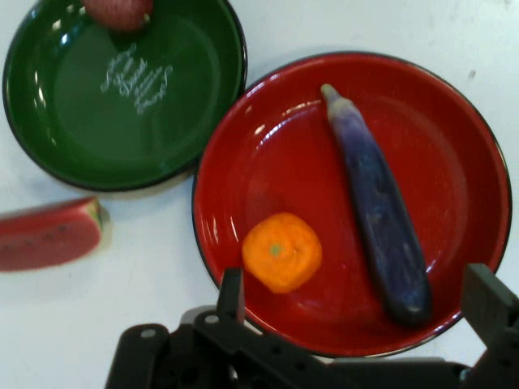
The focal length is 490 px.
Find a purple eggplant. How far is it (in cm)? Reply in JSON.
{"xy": [379, 212], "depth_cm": 37.9}
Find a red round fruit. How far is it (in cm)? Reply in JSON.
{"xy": [120, 12], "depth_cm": 42.7}
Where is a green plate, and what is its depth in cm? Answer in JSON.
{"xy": [90, 138], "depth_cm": 45.8}
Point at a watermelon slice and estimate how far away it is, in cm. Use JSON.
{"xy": [47, 236], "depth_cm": 37.9}
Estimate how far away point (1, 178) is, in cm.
46.2
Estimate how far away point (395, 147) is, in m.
0.420
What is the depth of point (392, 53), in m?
0.440
